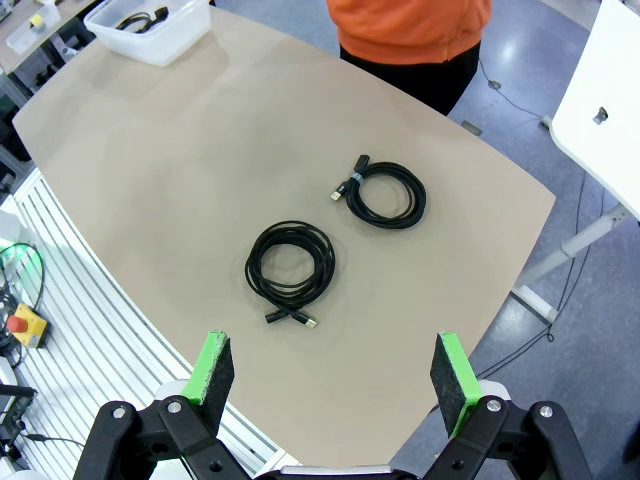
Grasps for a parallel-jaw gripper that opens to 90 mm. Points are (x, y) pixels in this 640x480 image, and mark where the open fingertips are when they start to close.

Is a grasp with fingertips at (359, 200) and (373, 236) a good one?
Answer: No

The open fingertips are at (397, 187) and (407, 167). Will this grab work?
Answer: Yes

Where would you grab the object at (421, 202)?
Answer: [[334, 184], [366, 191]]

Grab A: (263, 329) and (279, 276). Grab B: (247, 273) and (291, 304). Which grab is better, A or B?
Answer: A

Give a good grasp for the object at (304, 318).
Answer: [[246, 305], [290, 271]]

